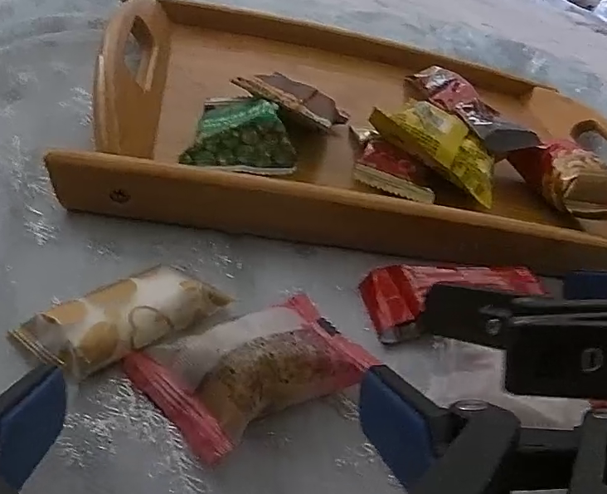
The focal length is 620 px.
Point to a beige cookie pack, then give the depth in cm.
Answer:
[123,320], 17.9 cm

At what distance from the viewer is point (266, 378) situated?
17.2 centimetres

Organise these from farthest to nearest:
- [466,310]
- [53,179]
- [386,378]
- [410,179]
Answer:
1. [410,179]
2. [53,179]
3. [466,310]
4. [386,378]

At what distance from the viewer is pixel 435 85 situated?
1.329 feet

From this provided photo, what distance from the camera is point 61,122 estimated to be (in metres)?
0.29

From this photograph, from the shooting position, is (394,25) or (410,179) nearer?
(410,179)

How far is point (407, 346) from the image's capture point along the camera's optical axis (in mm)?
226

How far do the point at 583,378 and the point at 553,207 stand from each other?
0.733 ft

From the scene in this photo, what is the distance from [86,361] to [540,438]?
0.411ft

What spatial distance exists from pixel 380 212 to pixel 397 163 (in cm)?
5.9

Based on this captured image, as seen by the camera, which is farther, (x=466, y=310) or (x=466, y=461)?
(x=466, y=310)

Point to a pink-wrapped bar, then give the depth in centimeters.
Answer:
(264, 370), 17.2 centimeters

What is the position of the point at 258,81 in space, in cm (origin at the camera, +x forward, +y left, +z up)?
(31.5, 2.3, 8.6)

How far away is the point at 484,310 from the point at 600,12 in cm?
144.6

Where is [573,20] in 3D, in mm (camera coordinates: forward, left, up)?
(1161, -585, 466)

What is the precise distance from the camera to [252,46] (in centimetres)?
42.8

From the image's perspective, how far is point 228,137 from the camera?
27.0cm

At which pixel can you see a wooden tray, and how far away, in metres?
[306, 217], 0.255 metres

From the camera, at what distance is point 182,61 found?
0.38 meters

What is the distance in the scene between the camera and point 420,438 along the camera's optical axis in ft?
0.36
